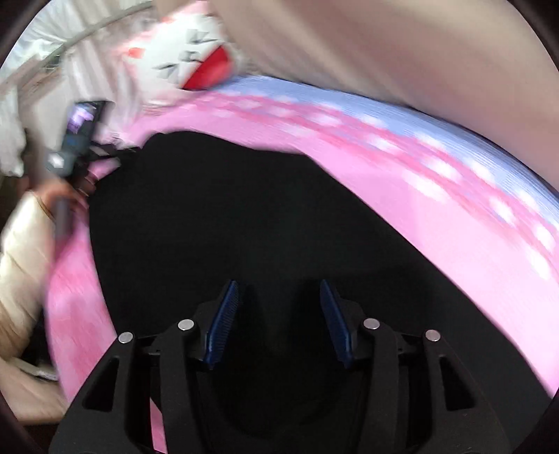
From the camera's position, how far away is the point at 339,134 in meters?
0.283

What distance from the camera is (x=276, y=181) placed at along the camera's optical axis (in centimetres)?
21.0

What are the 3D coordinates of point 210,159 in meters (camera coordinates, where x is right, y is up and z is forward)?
(-0.085, 0.085, 0.248)

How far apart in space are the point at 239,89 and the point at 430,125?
49.6 cm

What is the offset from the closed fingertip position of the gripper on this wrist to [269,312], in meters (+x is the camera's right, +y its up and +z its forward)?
(-0.007, -0.023, 0.013)

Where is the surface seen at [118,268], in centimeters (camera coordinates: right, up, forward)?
(-17.1, -4.4, 18.1)

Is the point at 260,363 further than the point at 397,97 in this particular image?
No

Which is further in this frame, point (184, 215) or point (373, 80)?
point (373, 80)

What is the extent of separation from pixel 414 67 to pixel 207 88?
0.588 meters

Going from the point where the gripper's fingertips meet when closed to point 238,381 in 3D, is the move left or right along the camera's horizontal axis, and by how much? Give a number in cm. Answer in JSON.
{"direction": "left", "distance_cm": 2.8}

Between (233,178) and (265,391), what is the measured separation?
0.198 metres

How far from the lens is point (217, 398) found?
108mm

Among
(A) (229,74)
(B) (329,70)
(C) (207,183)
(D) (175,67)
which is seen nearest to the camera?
(C) (207,183)

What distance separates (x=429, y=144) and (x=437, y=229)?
17.0 centimetres

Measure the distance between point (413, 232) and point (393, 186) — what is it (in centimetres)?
6.2

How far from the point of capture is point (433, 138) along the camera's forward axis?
9.98 inches

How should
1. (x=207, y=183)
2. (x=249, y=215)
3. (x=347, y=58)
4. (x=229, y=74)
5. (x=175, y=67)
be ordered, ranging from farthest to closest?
(x=229, y=74)
(x=175, y=67)
(x=347, y=58)
(x=207, y=183)
(x=249, y=215)

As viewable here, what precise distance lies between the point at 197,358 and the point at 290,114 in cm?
38.2

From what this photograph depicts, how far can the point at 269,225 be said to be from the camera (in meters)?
0.183

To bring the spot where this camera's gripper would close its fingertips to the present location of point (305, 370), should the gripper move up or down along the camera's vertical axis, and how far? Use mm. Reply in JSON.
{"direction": "down", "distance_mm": 57}

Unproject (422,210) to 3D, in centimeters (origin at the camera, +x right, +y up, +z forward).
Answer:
(14.7, 1.7, 18.2)

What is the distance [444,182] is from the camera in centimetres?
20.0

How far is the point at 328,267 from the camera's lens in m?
0.155

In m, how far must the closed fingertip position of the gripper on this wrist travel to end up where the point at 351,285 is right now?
0.055

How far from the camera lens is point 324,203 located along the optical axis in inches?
7.38

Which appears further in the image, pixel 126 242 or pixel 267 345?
pixel 126 242

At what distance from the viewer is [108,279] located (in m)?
0.173
